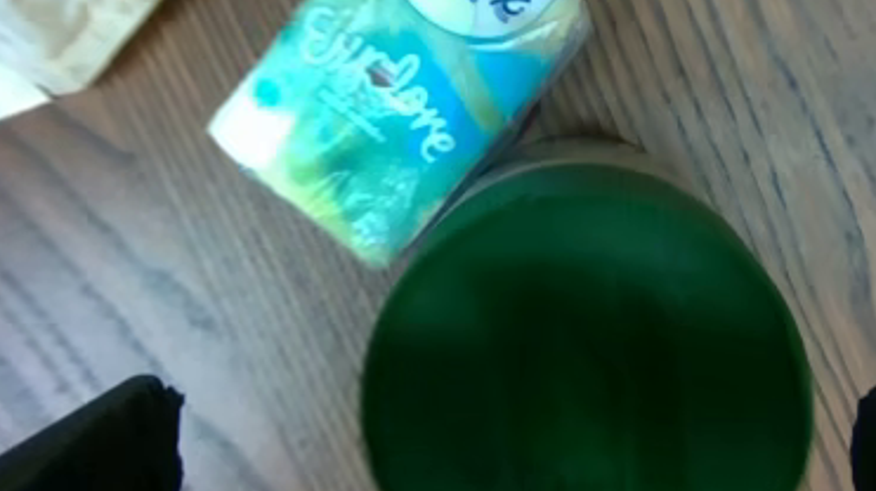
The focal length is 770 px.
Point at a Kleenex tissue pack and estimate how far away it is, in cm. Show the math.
Location: (433, 36)
Edge pixels: (308, 1), (493, 144)
Span in pixels = sqrt((493 - 308)^2 + (144 - 1)^2) = 234 px
Real span ≈ 5.0 cm
Distance = focal length * real span / span in pixels = 770 * 5.0 / 234 = 16.5 cm
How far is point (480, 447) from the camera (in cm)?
11.0
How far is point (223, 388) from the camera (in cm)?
20.2
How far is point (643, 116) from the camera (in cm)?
19.0
